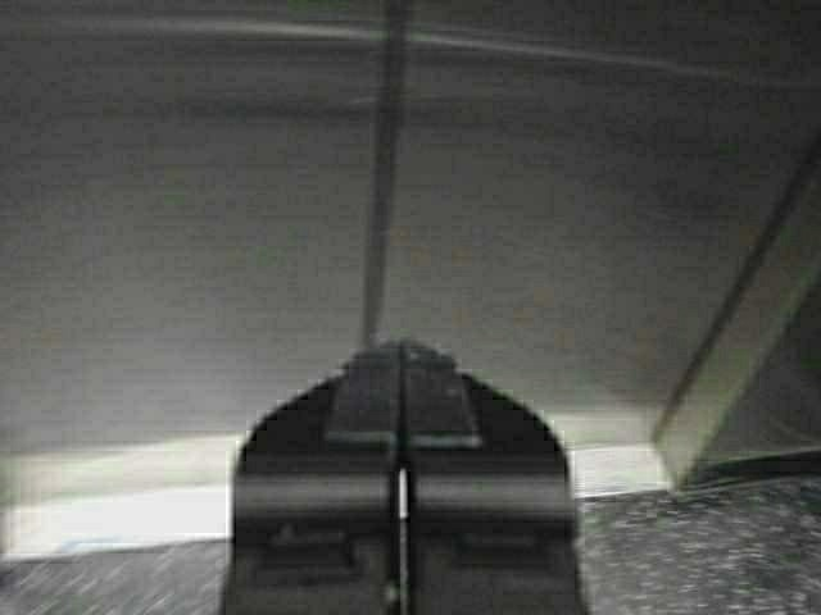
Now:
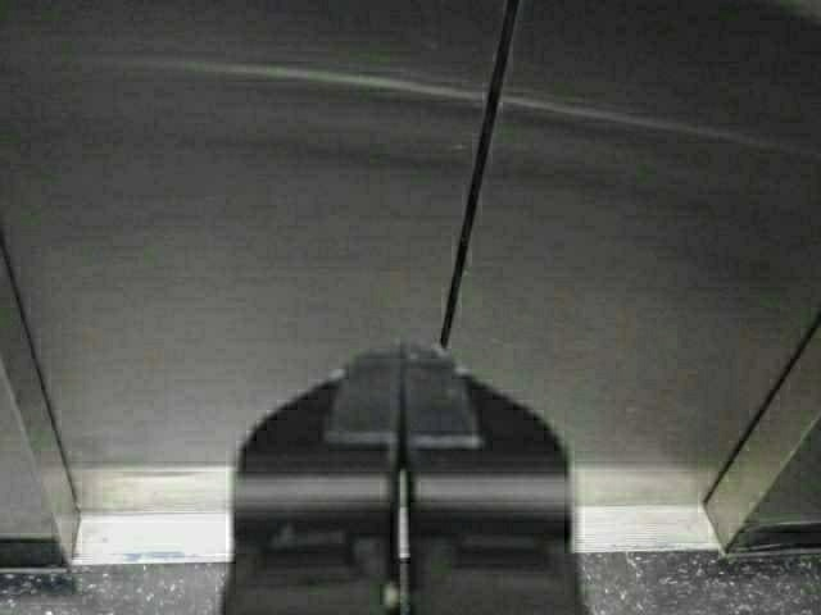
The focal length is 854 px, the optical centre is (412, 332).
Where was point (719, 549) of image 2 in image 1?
[669, 487]
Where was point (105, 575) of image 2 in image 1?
[41, 566]
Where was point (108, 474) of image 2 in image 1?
[35, 462]
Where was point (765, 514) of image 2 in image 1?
[713, 452]
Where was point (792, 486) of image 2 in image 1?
[740, 422]
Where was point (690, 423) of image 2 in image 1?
[636, 366]
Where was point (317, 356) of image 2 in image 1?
[242, 327]
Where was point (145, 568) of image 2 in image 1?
[83, 556]
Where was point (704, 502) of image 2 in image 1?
[653, 441]
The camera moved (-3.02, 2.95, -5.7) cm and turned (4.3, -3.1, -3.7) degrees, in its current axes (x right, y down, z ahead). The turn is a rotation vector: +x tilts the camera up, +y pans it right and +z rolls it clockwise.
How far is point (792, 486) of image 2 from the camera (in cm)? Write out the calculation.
In image 1: (740, 422)
Lens distortion: small
Without the rotation = (740, 422) rotated by (-4.3, 3.1, 3.7) degrees = (790, 514)
Parallax in y = 514 - 486 = 28 px
Pixels from centre = 514 - 332 = 182 px
Depth = (focal length * move down - pixels from centre * move ahead) / parallax = (854 * 2.95 - 182 * (-5.7)) / 28 = (2519.3 - (-1037.4)) / 28 = 3556.7 / 28 = 127.0 cm
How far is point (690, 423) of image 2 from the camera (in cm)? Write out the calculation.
In image 1: (636, 366)
Lens distortion: small
Without the rotation = (636, 366) rotated by (-4.3, 3.1, 3.7) degrees = (683, 448)
Parallax in y = 448 - 423 = 25 px
Pixels from centre = 448 - 332 = 116 px
Depth = (focal length * move down - pixels from centre * move ahead) / parallax = (854 * 2.95 - 116 * (-5.7)) / 25 = (2519.3 - (-661.2)) / 25 = 3180.5 / 25 = 127.2 cm
